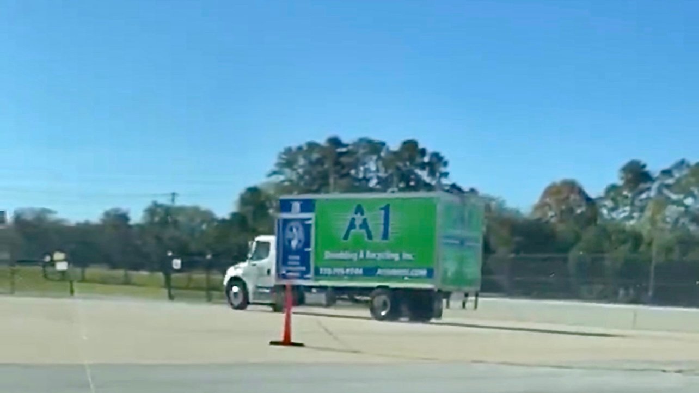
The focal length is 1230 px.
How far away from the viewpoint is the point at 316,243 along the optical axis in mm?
38469

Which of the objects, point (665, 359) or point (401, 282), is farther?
point (401, 282)

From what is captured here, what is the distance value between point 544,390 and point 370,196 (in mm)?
20971

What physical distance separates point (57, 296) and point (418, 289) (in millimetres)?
20860

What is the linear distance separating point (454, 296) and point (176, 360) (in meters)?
19.3

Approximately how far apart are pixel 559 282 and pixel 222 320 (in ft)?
67.1

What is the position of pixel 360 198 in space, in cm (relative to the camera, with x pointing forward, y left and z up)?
(3738, -32, -6)

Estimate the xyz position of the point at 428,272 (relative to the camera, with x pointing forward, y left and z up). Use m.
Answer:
(36.31, -2.32, -2.26)

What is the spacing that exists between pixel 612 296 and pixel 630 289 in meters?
0.87

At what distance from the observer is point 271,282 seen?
41.1m

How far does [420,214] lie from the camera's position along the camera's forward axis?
3628 cm

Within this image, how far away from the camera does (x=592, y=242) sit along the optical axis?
77750mm

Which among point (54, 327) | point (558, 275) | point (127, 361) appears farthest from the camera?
point (558, 275)

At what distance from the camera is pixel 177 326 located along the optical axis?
2956 centimetres

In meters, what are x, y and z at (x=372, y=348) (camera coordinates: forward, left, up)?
(24.23, -0.46, -2.99)

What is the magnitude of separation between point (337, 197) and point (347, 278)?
2526 mm

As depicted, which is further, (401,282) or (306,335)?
(401,282)

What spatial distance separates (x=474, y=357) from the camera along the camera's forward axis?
2269cm

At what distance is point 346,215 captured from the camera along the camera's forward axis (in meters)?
37.7

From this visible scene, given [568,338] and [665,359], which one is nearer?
[665,359]

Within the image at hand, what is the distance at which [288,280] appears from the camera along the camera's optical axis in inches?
1116

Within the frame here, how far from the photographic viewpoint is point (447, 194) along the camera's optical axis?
36.4 meters

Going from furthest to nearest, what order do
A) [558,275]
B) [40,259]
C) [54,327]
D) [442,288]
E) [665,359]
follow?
[40,259] > [558,275] > [442,288] > [54,327] > [665,359]
